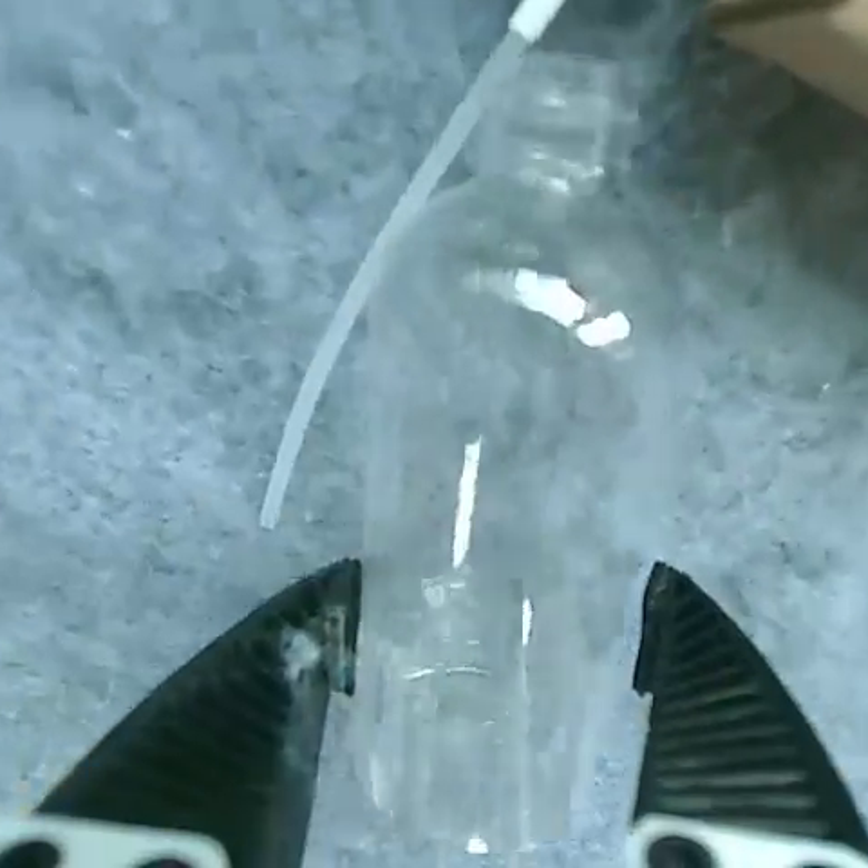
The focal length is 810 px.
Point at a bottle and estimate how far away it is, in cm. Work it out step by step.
Position in the image: (516, 308)
Edges: (366, 446), (650, 457)
Size in pixels = sqrt((650 - 366)^2 + (457 - 446)^2) = 284 px
Physical size: about 4.8 cm
Distance = focal length * physical size / size in pixels = 810 * 4.8 / 284 = 13.7 cm
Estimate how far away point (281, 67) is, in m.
0.114
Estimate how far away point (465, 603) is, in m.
0.141
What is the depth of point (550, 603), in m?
0.146
